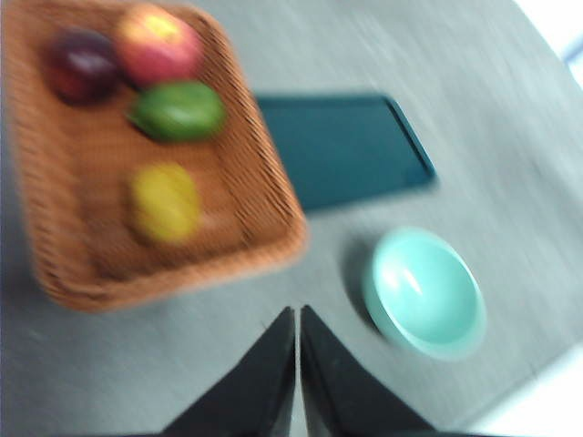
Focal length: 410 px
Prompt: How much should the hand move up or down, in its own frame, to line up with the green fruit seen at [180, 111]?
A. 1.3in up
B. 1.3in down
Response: A

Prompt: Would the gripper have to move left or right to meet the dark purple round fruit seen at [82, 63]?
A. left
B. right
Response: A

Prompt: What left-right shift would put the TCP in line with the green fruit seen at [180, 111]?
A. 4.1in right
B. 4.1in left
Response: B

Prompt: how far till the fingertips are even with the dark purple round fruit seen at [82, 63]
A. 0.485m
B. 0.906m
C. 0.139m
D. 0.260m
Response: D

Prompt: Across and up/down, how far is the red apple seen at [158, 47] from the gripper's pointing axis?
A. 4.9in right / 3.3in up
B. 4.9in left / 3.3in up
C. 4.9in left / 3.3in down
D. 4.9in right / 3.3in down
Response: B

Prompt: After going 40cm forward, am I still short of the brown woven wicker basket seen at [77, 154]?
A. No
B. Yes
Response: A

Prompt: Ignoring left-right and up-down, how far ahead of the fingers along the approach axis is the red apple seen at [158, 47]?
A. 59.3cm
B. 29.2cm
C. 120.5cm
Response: B

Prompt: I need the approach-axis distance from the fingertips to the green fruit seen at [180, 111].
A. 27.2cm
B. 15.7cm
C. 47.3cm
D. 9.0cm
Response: A

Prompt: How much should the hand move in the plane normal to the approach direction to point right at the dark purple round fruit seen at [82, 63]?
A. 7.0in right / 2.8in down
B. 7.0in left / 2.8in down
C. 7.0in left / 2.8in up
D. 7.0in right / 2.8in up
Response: C

